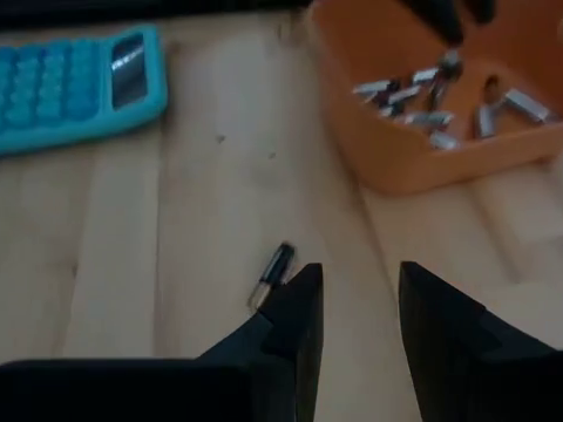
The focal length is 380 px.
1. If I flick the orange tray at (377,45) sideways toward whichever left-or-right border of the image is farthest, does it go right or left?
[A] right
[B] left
[B] left
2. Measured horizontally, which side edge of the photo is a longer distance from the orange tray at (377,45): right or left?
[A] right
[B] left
[B] left
